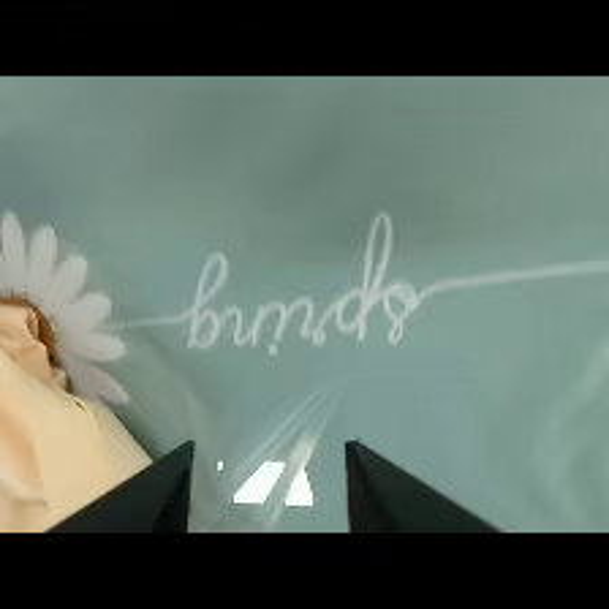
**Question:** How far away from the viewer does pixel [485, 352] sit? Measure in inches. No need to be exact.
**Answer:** 8 inches.

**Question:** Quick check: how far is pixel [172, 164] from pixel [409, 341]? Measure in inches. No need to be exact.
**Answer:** 4 inches.

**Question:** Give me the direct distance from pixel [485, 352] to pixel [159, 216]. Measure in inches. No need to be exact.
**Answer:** 5 inches.

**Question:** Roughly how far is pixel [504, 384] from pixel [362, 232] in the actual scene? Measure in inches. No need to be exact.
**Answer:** 3 inches.

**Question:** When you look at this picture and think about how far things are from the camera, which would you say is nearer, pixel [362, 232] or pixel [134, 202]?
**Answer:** Pixel [362, 232].

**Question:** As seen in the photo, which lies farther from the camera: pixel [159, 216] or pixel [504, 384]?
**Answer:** Pixel [159, 216].

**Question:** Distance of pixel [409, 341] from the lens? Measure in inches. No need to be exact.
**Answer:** 9 inches.

